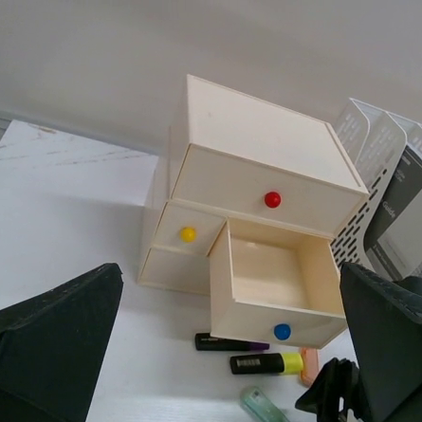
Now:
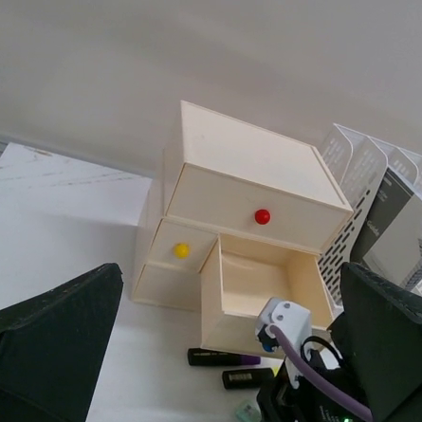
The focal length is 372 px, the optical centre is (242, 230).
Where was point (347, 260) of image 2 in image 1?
[361, 242]
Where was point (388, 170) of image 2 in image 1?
[406, 148]
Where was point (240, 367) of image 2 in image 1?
[248, 352]
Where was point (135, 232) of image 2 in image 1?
[141, 213]
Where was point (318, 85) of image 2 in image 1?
[333, 56]
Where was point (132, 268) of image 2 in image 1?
[138, 251]
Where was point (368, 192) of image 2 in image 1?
[385, 171]
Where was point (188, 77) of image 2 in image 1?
[195, 48]
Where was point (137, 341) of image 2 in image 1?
[144, 326]
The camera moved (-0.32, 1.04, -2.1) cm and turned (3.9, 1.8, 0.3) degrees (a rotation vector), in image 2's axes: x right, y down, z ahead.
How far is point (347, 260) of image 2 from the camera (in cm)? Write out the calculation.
Same point in image 1: (361, 242)
Lens distortion: small
Corrected for the turn = (361, 242) rotated by (-3.9, -1.8, -0.3) degrees = (349, 267)
Parallax in y = 267 - 260 = 7 px, too small to triangulate
Estimated depth: about 67.9 cm
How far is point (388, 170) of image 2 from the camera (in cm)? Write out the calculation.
Same point in image 1: (406, 148)
Lens distortion: small
Corrected for the turn = (406, 148) rotated by (-3.9, -1.8, -0.3) degrees = (390, 174)
Parallax in y = 174 - 170 = 4 px, too small to triangulate
Estimated depth: about 62.5 cm
